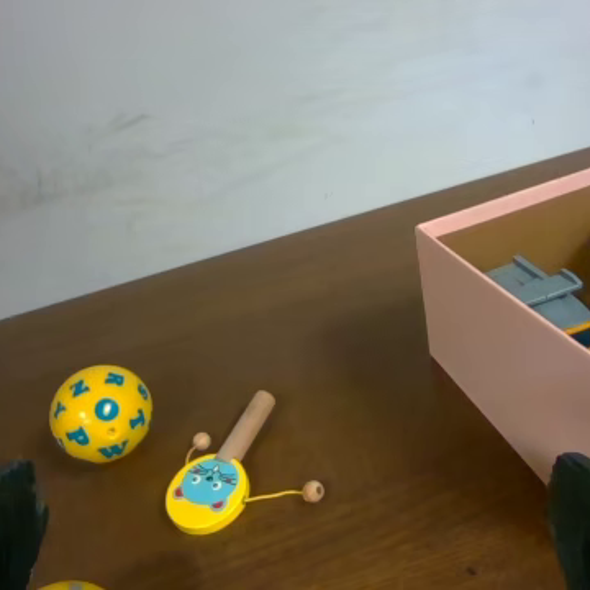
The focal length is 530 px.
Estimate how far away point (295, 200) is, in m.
0.614
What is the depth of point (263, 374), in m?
0.413
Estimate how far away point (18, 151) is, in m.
0.534
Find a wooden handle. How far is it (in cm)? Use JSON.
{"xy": [245, 431], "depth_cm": 34.2}
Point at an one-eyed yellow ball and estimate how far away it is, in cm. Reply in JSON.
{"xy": [104, 400], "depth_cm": 33.1}
